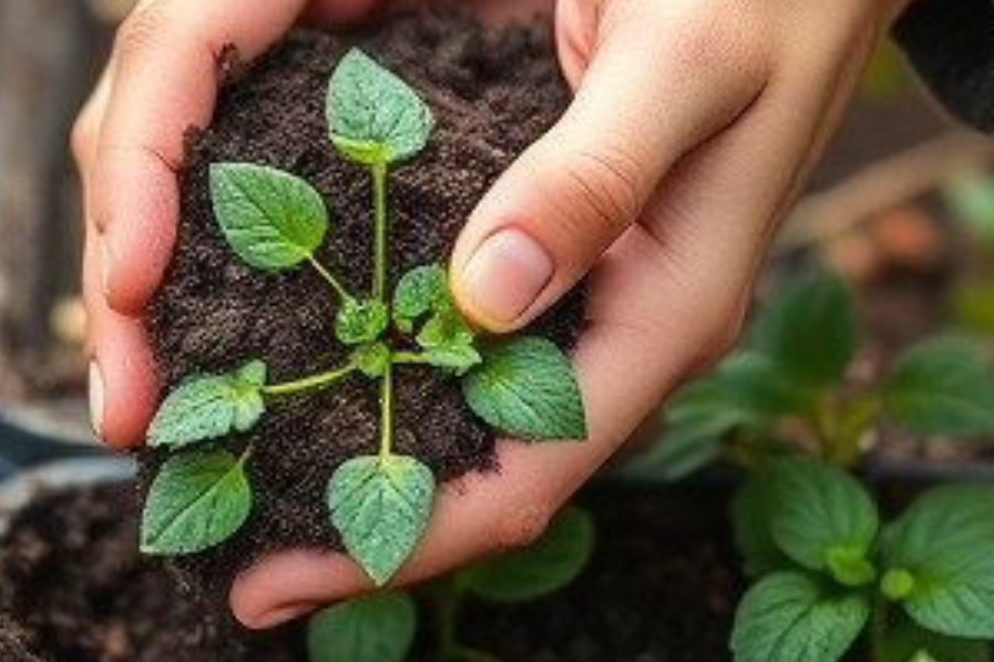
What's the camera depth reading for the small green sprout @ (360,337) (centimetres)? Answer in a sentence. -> The picture puts the small green sprout @ (360,337) at a depth of 64.0cm.
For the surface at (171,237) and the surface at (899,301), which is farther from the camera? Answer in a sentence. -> Out of the surface at (171,237) and the surface at (899,301), the one further from the camera is the surface at (899,301).
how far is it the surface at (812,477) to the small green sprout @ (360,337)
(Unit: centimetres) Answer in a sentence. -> From the surface at (812,477) to the small green sprout @ (360,337) it is 9.8cm.
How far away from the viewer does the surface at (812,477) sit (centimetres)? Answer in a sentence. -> The surface at (812,477) lies at roughly 69.0cm from the camera.
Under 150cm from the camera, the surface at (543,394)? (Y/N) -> Y.
